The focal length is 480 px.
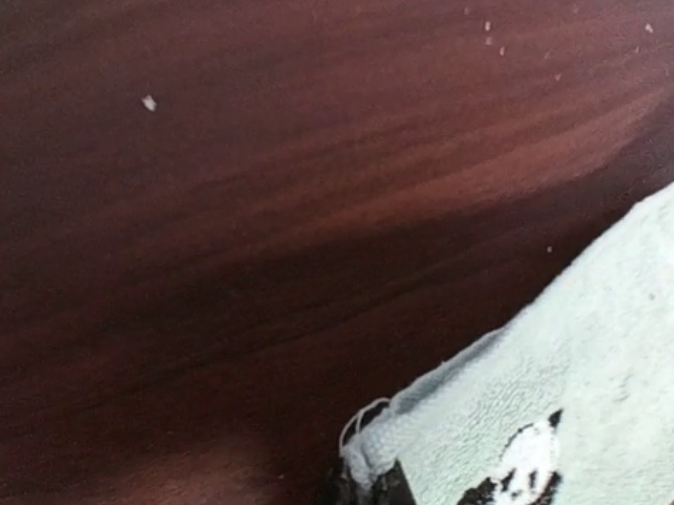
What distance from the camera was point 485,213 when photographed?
0.556ft

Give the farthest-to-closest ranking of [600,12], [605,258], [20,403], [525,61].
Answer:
[600,12] > [525,61] > [605,258] > [20,403]

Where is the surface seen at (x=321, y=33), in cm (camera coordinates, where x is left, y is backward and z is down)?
(0.6, -16.5, -8.2)

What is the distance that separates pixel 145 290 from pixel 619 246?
177mm

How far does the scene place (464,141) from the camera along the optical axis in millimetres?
173

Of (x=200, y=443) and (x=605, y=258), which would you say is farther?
(x=605, y=258)

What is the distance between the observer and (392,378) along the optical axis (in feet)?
0.491

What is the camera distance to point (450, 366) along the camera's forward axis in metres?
0.149

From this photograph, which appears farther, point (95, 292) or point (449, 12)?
point (449, 12)

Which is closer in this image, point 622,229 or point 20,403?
point 20,403

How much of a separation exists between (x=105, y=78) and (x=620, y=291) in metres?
0.208

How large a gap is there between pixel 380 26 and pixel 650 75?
0.168 meters

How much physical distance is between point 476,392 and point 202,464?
0.287ft

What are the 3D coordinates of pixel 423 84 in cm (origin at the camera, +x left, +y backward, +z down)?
(-3.3, -17.3, -6.4)

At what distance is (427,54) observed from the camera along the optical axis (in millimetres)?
176

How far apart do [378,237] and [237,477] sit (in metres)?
0.088

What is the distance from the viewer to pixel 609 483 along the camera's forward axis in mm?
154

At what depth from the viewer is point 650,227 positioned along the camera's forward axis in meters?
0.179

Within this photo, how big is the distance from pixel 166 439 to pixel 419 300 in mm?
92

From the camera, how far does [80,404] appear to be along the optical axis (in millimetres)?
123

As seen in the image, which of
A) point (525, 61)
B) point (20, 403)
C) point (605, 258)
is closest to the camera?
point (20, 403)

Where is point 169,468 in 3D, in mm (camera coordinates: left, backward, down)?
(50, -127, 64)

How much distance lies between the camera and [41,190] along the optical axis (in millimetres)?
131
